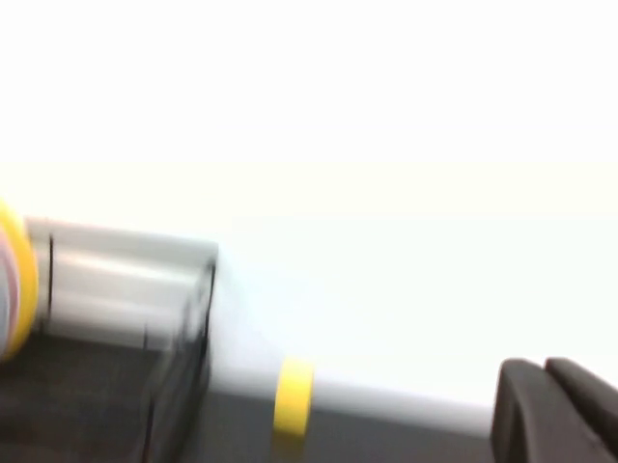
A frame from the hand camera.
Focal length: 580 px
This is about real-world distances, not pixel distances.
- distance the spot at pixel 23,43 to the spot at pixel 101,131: 11.1cm
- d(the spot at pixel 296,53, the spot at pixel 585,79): 28.5cm
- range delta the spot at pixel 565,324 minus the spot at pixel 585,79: 9.8cm
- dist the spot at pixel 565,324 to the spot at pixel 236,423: 38.9cm
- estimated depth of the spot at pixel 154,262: 67.6cm
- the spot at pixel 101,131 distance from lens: 62.3cm
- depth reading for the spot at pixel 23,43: 59.5cm
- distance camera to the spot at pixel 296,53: 58.3cm
